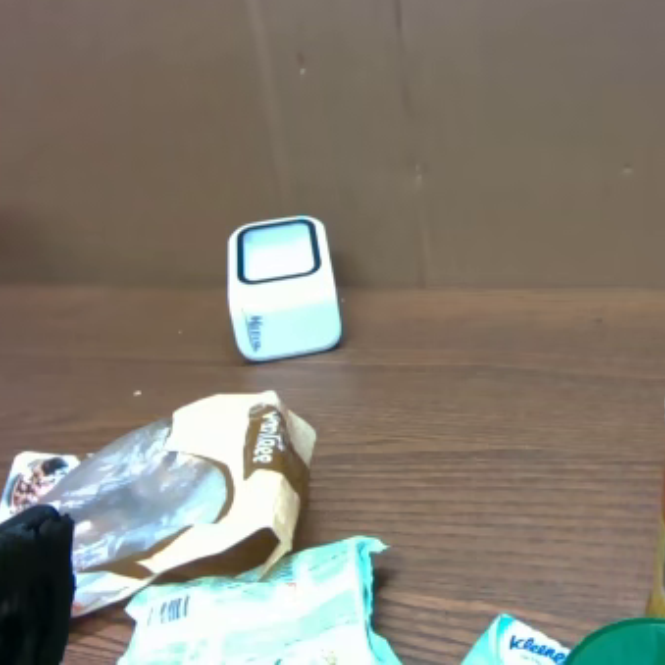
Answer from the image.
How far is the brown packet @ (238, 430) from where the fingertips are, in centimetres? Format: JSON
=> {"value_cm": 29.0}
